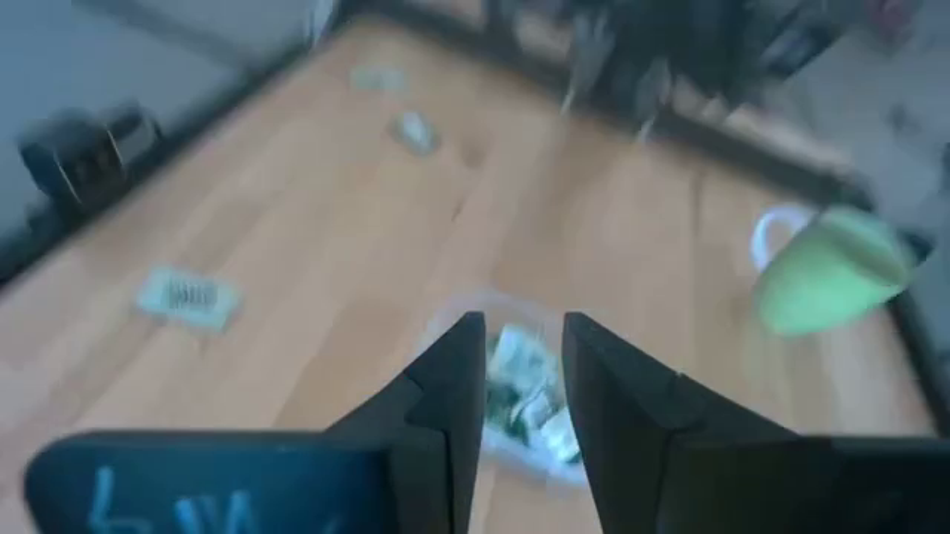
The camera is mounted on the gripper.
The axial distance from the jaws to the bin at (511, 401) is 16.7 cm.
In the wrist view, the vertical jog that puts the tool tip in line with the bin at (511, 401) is 13.7 cm down.
